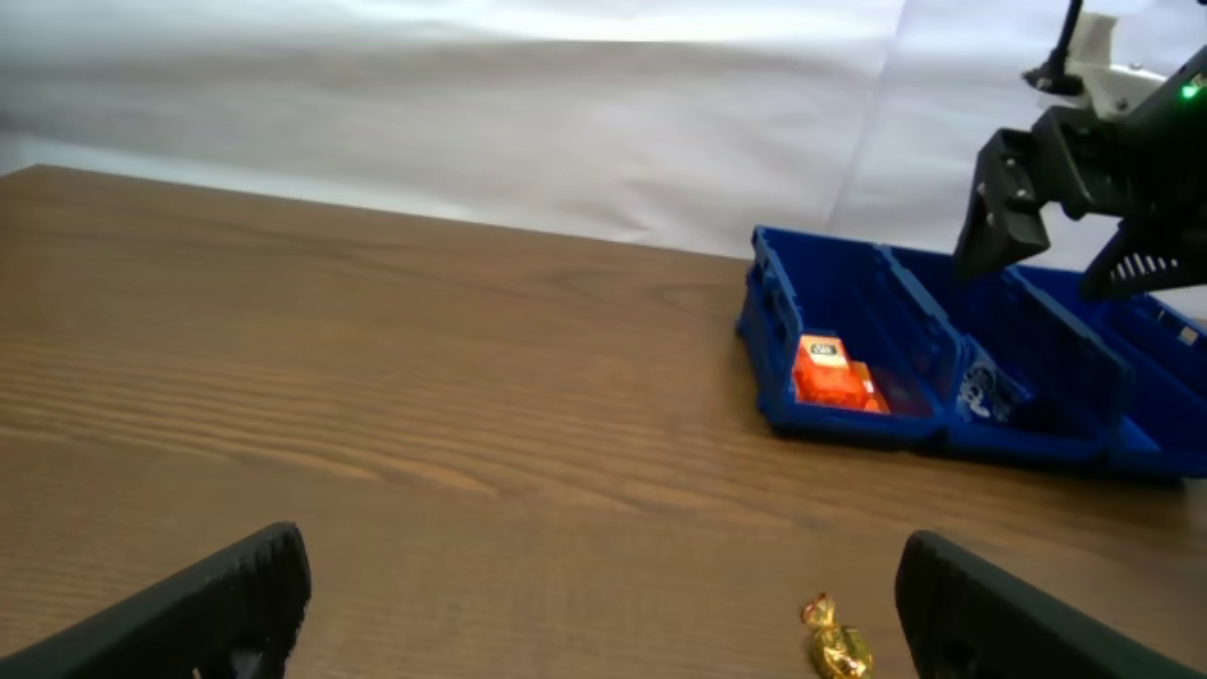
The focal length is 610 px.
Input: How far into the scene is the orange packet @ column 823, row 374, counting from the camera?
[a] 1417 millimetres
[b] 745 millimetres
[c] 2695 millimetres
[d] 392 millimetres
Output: [d] 392 millimetres
